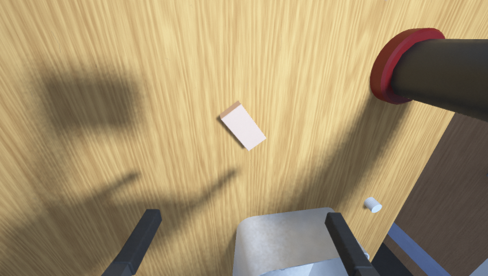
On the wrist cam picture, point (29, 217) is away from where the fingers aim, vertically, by 9 cm down.
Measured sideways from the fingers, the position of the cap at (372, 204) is 24 cm to the right.
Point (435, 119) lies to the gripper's right.
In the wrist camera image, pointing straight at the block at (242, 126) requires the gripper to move up.
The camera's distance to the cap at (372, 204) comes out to 36 cm.
